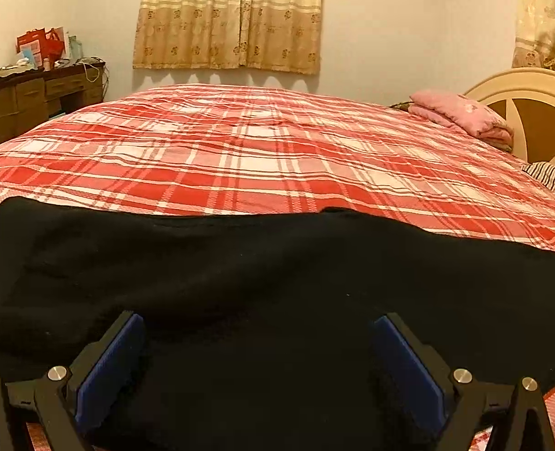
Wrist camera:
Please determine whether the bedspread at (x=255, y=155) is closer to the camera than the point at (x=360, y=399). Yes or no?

no

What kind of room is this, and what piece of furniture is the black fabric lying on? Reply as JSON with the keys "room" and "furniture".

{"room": "bedroom", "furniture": "bed"}

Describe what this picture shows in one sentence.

A robot gripper with blue pads is over a black piece of fabric lying on a bed with a red and white plaid cover, with a wooden desk and patterned curtains in the background.

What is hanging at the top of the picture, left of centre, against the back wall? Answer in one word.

Curtains

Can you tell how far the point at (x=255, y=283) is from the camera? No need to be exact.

0.14 m

